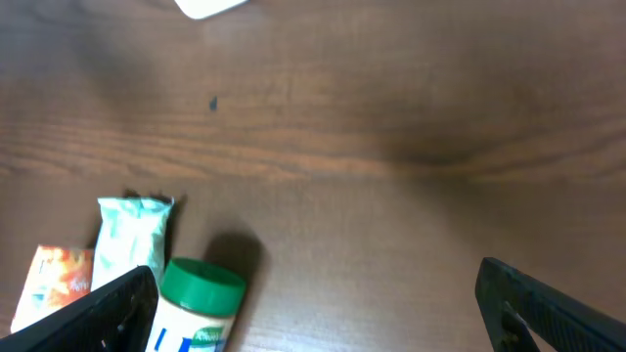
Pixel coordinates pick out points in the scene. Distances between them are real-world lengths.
What's the length of the vector from pixel <55, 221> to pixel <213, 328>?
Answer: Roughly 0.252 m
What's the length of the vector from pixel <594, 209> to pixel <150, 51>?
Answer: Roughly 0.483 m
What's the length of the vector from pixel <348, 261> to pixel <483, 193>?
Answer: Roughly 0.130 m
How much more depth does pixel <150, 51> have than pixel <376, 226>?
Answer: Roughly 0.111 m
